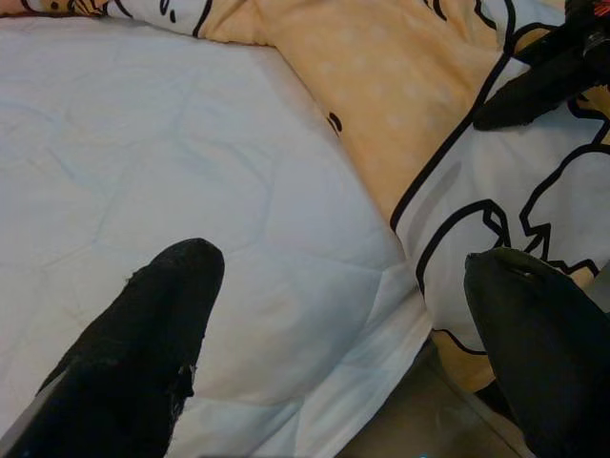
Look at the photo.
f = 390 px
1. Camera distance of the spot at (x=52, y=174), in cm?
32.0
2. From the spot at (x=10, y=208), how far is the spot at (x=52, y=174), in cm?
4.1
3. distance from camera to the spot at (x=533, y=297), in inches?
3.0
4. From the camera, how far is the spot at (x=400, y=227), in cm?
26.7
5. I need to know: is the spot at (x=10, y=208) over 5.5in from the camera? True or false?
true
